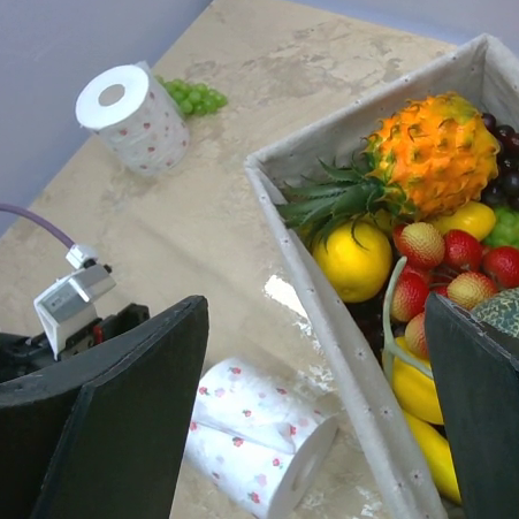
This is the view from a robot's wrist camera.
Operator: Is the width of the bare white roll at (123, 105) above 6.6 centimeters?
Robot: Yes.
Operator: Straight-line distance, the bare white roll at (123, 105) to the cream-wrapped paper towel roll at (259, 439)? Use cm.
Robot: ~44.7 centimeters.
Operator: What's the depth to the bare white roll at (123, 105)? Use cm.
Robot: ~57.7 centimeters.
